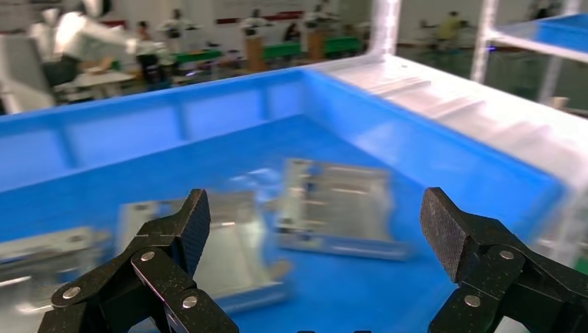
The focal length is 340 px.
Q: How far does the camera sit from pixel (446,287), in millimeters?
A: 247 millimeters.
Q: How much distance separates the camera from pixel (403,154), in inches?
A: 14.9 inches.
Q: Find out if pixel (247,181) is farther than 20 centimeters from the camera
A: Yes.
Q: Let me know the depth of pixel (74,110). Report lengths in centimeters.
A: 34.0 centimeters.
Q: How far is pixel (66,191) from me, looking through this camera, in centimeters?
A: 33.0 centimeters.
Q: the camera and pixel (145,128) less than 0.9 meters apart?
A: Yes.
